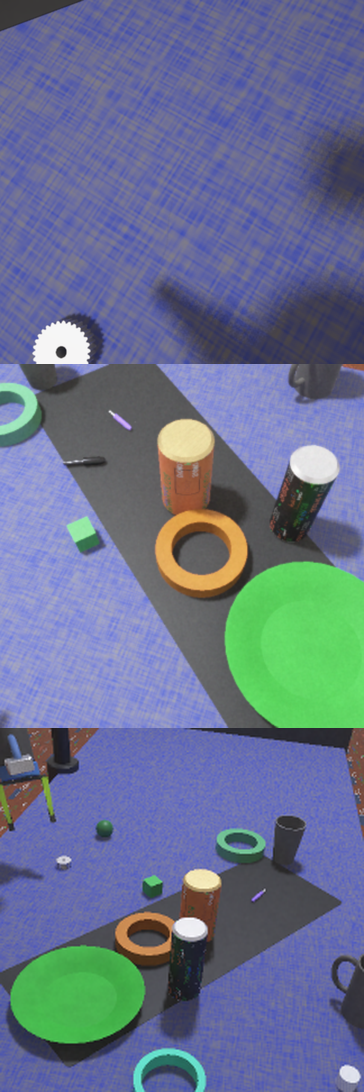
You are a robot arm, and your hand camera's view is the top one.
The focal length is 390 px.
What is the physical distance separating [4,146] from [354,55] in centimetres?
22.5

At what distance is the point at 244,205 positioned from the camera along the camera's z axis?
0.764 feet

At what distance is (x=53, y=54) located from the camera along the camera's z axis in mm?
258

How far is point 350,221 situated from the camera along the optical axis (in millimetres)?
230

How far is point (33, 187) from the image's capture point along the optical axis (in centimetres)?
23.7

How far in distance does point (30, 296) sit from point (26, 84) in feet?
0.447

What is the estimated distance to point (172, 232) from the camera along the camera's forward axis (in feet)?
0.753

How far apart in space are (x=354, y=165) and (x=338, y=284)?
0.223 feet

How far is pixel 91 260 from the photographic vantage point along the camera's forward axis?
0.742 ft

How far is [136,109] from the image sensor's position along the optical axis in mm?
248

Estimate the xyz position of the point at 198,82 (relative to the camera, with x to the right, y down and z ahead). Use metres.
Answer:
(0.010, -0.063, 0.251)

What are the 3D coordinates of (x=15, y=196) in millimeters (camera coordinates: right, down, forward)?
(-103, 9, 236)

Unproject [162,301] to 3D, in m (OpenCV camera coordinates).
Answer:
(-0.011, 0.067, 0.221)

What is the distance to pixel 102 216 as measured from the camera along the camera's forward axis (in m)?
0.232

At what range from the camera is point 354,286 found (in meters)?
0.222
